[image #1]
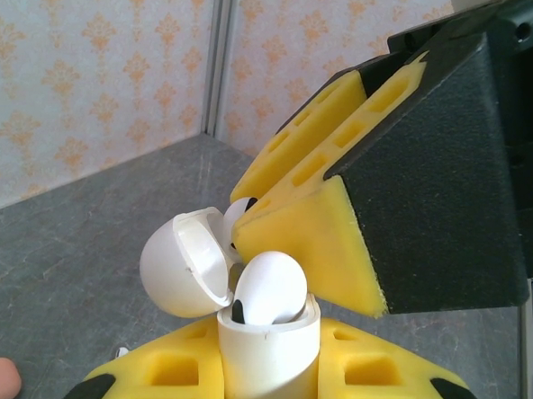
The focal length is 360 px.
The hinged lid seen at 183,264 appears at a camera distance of 2.5 inches.
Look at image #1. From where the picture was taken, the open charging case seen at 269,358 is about 2.5 inches away.
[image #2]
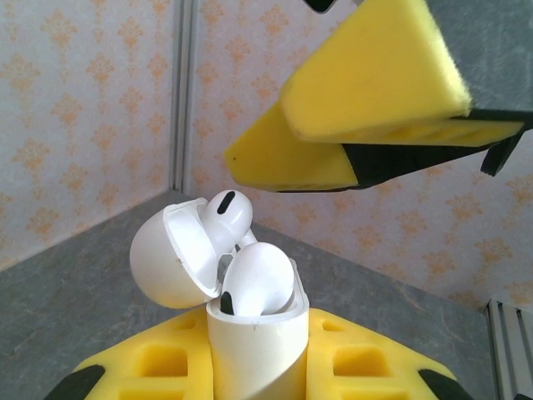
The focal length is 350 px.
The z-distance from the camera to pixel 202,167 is 34.0 inches.
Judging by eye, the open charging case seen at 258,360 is 2.5 inches from the camera.
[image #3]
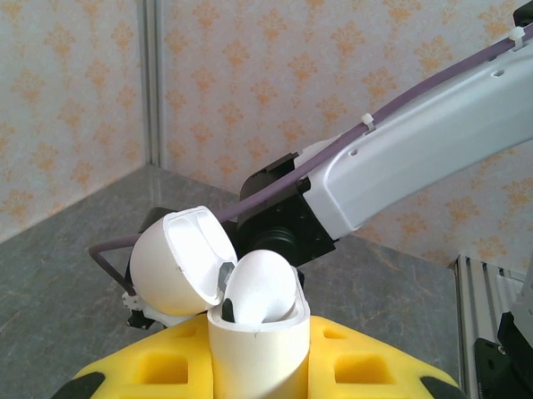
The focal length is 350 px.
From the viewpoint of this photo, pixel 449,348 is 19.7 inches away.
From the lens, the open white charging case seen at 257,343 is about 2.5 inches away.
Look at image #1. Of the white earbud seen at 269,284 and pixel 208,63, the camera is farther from pixel 208,63.
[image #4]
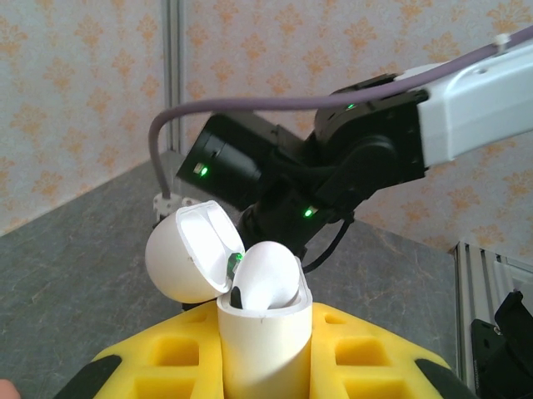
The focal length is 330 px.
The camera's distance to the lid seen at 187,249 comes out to 3.2 inches.
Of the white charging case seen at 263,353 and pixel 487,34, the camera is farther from pixel 487,34.
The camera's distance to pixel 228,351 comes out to 2.7 inches.
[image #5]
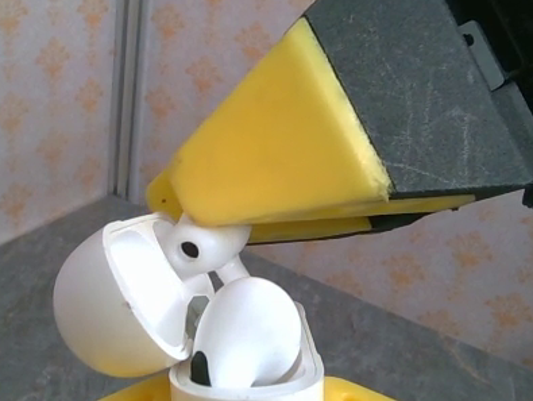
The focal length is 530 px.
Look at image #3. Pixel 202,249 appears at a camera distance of 3.0 inches.
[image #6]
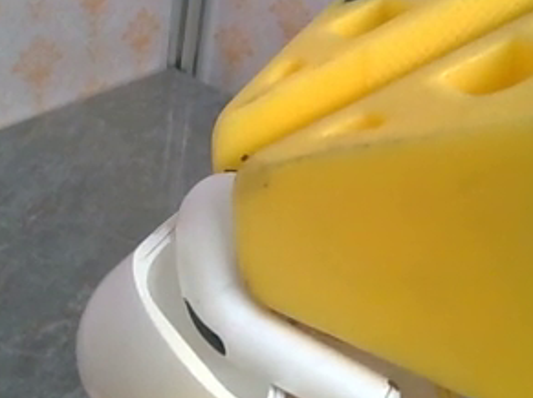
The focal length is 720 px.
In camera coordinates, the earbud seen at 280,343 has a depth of 2.7 inches.
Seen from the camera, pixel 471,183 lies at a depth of 2.3 inches.
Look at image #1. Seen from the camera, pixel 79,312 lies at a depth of 15.8 inches.
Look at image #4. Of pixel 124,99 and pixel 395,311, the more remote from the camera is pixel 124,99.
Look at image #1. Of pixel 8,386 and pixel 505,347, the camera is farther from pixel 505,347.
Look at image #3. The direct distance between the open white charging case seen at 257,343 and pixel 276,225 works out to 7.2 inches.
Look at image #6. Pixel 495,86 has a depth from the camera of 2.8 inches.
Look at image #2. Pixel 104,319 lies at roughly 19.0 inches from the camera.
